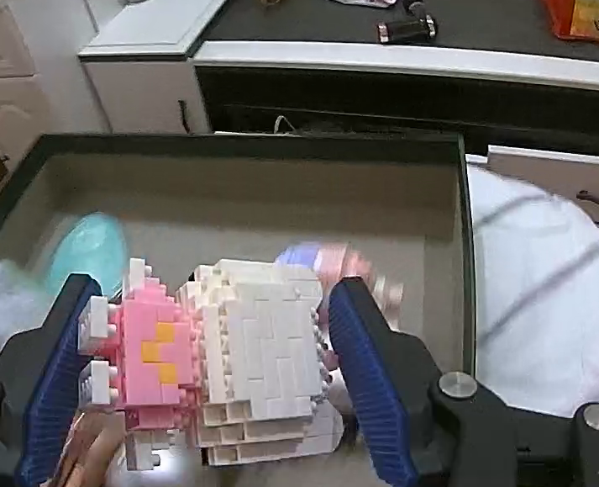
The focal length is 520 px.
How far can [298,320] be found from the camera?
0.12 metres

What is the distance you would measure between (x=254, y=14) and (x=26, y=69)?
1.817 ft

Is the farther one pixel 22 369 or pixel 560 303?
pixel 560 303

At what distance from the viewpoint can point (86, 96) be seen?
1.17 metres

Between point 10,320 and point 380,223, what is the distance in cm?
21.3

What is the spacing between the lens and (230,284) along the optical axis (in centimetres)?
12.0

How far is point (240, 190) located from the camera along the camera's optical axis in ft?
1.06

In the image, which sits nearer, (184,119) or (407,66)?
(407,66)

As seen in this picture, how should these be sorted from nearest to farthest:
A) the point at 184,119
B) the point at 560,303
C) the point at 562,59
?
the point at 560,303 < the point at 562,59 < the point at 184,119

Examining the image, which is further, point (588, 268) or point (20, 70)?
point (20, 70)

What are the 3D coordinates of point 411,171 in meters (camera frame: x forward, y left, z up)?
(0.289, -0.064, 0.039)

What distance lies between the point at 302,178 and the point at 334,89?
2.495 feet

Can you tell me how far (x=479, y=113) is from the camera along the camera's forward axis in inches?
38.41

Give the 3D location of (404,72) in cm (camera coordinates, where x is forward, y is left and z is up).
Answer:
(94.6, -20.9, 31.9)

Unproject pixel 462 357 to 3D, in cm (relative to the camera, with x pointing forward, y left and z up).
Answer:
(21.2, -7.0, -5.0)

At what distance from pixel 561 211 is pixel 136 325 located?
0.29m

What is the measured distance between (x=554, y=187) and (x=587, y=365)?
0.89m

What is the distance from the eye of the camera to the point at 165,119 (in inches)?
47.37

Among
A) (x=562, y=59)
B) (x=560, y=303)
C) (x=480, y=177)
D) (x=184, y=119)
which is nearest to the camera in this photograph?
(x=560, y=303)

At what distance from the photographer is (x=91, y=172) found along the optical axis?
33.6cm

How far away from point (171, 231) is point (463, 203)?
17.9cm

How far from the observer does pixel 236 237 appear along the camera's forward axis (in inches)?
12.43

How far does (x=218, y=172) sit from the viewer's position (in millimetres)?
317
